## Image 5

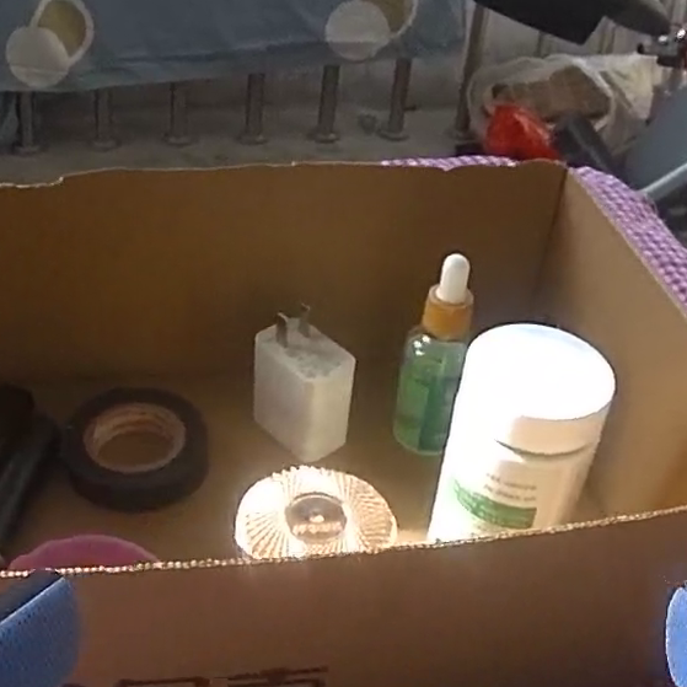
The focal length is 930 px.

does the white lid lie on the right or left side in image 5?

right

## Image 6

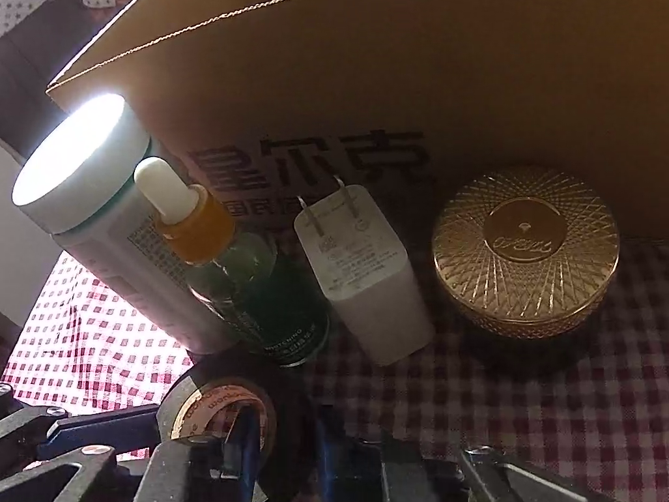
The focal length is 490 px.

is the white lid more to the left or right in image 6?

left

